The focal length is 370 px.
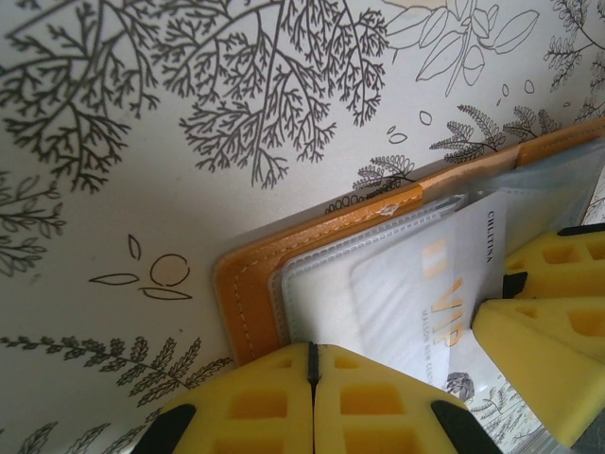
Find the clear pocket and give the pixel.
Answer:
[321,294]

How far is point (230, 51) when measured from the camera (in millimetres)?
63

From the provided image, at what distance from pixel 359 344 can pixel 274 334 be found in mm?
27

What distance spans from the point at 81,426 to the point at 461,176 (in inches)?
4.43

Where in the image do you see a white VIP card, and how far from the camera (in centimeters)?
(425, 274), 10.5 centimeters

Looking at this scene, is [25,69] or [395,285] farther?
[395,285]

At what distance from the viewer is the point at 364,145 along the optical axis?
8.7 cm

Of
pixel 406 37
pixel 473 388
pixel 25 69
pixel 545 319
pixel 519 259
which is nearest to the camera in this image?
pixel 25 69

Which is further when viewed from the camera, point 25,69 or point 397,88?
point 397,88

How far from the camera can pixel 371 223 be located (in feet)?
0.307

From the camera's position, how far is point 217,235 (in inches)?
2.94

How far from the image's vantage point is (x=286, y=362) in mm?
80

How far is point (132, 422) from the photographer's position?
0.261 feet

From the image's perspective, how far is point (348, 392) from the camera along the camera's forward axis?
0.227 feet

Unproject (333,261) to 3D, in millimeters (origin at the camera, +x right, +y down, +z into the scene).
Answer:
(6, 8, 87)

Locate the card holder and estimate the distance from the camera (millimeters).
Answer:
(248, 285), 80 millimeters

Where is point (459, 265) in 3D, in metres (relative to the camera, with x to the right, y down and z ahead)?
(0.047, 0.012, 0.113)

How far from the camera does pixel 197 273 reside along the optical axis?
0.247 ft

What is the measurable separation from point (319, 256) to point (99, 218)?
45 millimetres

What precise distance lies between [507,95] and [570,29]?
0.034 meters
